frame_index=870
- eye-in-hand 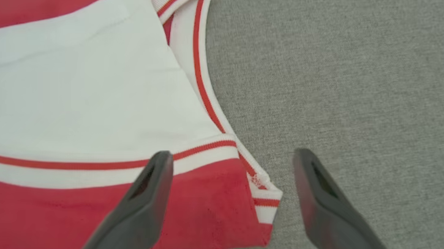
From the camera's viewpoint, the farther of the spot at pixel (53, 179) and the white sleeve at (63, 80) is the white sleeve at (63, 80).
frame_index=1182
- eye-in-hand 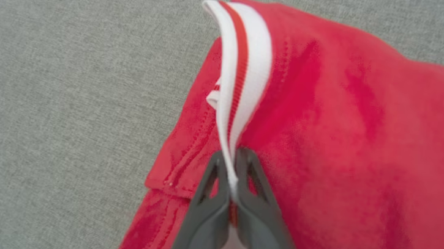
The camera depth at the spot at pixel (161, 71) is 0.175 m.
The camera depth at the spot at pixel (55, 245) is 0.159 m.
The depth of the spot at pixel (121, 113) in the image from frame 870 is 0.164 m.
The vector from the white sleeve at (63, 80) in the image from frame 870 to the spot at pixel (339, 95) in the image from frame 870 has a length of 0.160 m.
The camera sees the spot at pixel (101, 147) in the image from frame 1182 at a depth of 0.168 m.
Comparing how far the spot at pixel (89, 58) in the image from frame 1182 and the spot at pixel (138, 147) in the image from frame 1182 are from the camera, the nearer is the spot at pixel (138, 147) in the image from frame 1182.
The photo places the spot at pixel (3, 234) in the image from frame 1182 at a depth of 0.170 m.
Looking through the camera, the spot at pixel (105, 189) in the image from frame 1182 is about 0.160 m away.
